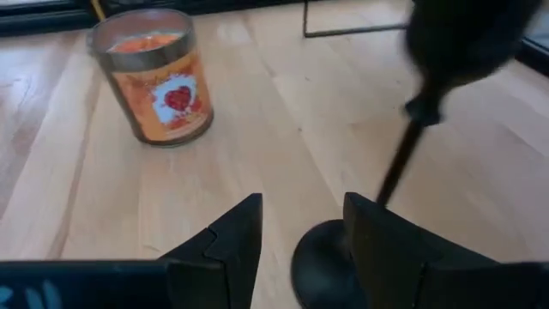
### Is point x=361, y=257 farther from the camera than point x=296, y=92, or is it the other way around?
Point x=296, y=92 is further away.

### Calculate the distance from point x=153, y=69 to point x=455, y=192.
I get 23.9 centimetres.

### Is point x=465, y=209 more distant from the camera than 33 centimetres?
Nope

### Measure point x=219, y=74 to point x=450, y=160, straight line.
Just about 25.3 centimetres.

